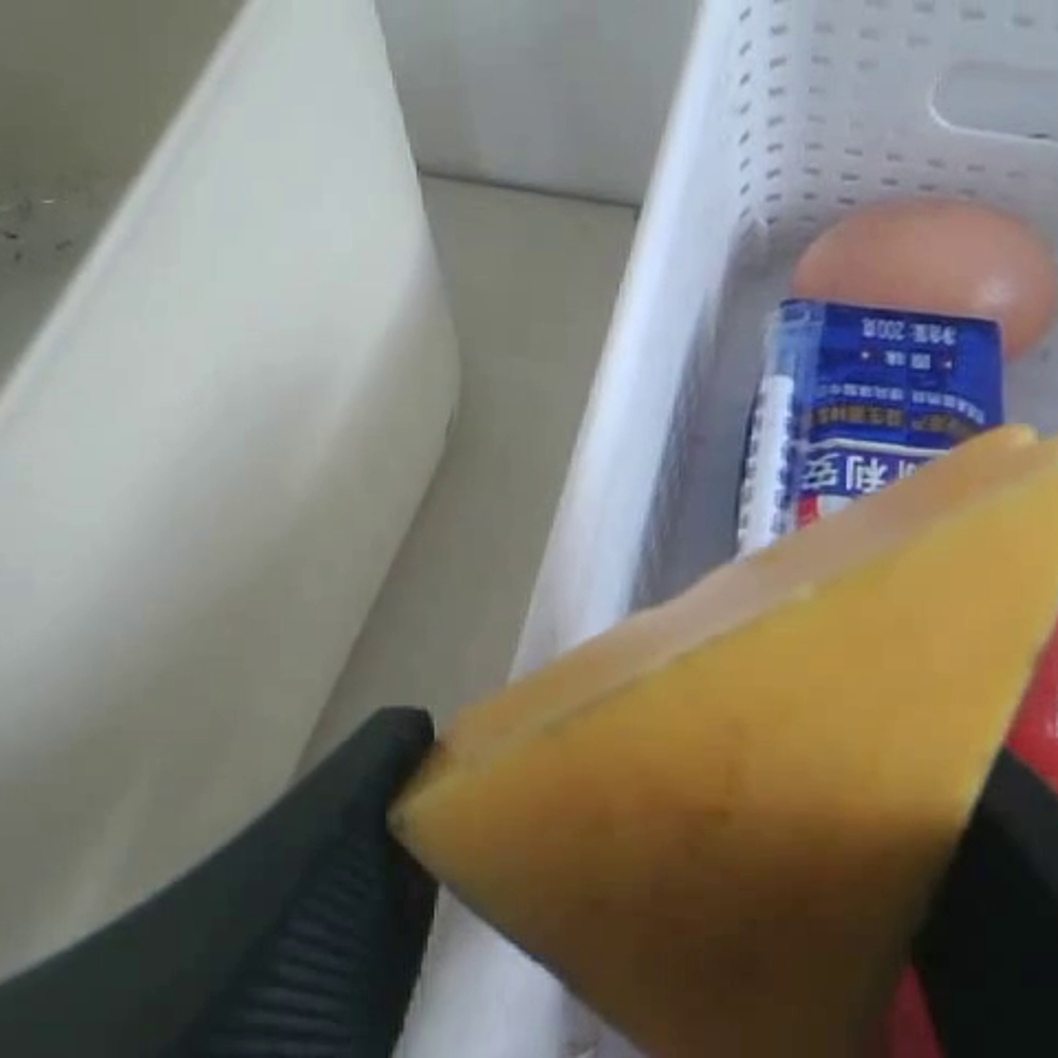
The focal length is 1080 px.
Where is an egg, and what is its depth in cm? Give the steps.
Pixel: (920, 254)
Opposite edges: (824, 232), (1057, 299)
Span in the image = √((1057 − 824)² + (299 − 232)²) = 242 px
Physical span ≈ 5.3 cm
Depth = focal length × physical span ÷ span in the image = 1080 × 5.3 ÷ 242 = 23.7 cm
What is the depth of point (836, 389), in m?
0.198
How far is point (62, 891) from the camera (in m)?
0.144
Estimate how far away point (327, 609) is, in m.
0.206
